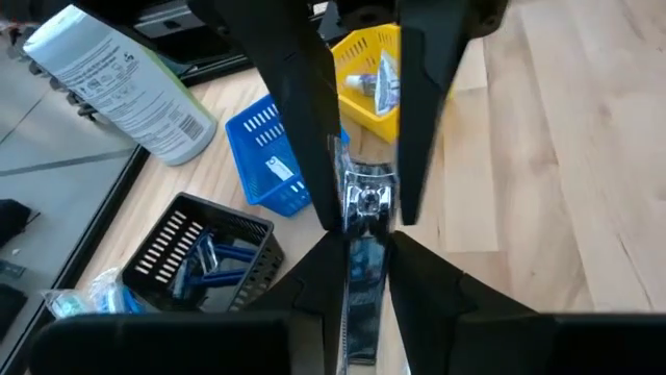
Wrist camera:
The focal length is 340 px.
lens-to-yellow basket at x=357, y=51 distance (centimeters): 43
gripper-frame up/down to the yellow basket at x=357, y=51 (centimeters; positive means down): -8
